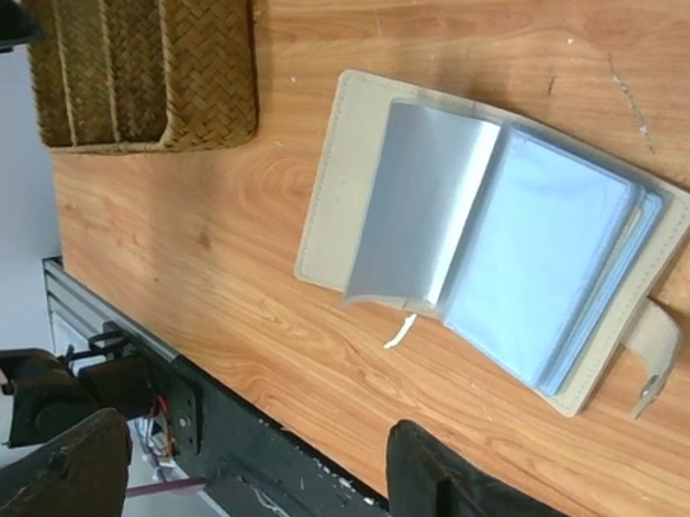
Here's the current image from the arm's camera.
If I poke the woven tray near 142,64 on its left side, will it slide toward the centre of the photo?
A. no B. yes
B.
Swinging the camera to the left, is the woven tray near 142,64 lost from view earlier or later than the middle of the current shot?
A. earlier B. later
B.
